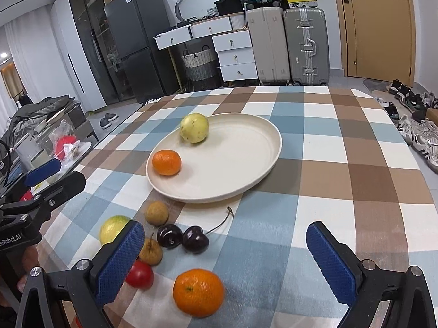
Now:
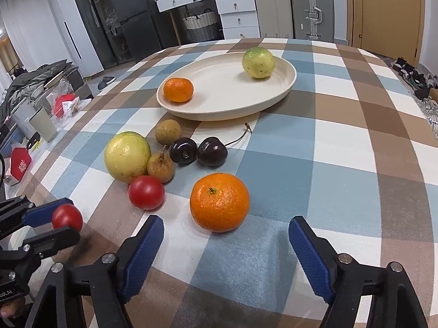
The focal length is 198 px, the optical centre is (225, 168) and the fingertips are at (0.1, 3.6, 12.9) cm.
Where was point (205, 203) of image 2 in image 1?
[184, 298]
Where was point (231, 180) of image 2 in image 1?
[207, 277]
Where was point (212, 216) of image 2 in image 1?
[190, 307]
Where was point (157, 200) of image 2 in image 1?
[147, 282]
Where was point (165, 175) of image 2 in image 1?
[154, 261]
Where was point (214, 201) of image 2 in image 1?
[191, 297]
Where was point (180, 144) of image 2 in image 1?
[166, 232]
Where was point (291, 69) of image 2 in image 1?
[277, 138]
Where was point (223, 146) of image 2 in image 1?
[204, 235]
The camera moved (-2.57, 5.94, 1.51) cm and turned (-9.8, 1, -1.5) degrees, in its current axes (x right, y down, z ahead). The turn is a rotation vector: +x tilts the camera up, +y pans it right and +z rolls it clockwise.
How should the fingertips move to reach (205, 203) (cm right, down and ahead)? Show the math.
In image 1: (184, 298)
Lens distortion: too large to triangulate
Depth by eye ≈ 13.9 cm
Right of the camera = (x - centre x) * depth / focal length = (205 - 225) * 13.9 / 198 = -1.4 cm
Down from the camera = (y - centre y) * depth / focal length = (203 - 168) * 13.9 / 198 = 2.5 cm
Offset = (right, down, depth) - fingertips = (-1.4, 2.5, 13.9) - (0.1, 3.6, 12.9) = (-1.5, -1.1, 1.0) cm
Between the fingers? maybe
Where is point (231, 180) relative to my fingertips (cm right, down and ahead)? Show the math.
In image 1: (207, 277)
Lens distortion: too large to triangulate
Depth by eye ≈ 14.9 cm
Right of the camera = (x - centre x) * depth / focal length = (231 - 225) * 14.9 / 198 = 0.5 cm
Down from the camera = (y - centre y) * depth / focal length = (180 - 168) * 14.9 / 198 = 0.9 cm
Offset = (right, down, depth) - fingertips = (0.5, 0.9, 14.9) - (0.1, 3.6, 12.9) = (0.4, -2.7, 2.0) cm
Between the fingers? no
